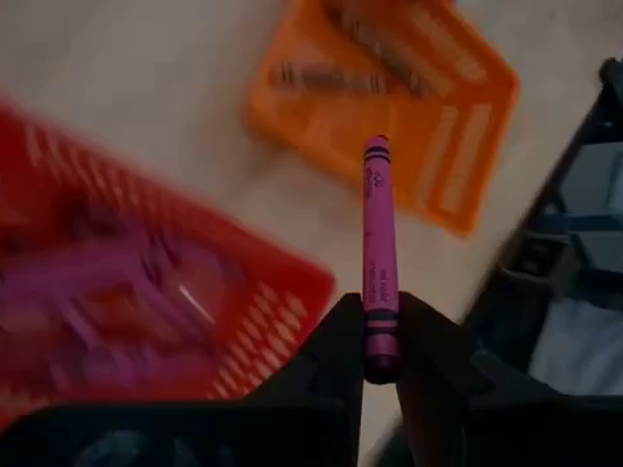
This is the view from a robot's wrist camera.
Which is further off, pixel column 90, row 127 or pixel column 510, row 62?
pixel column 510, row 62
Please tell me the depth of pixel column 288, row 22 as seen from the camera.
22.6 cm
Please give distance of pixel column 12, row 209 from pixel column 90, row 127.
4.8 cm
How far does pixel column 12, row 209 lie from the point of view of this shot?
18.5 cm
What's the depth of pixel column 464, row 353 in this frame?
6.8 cm
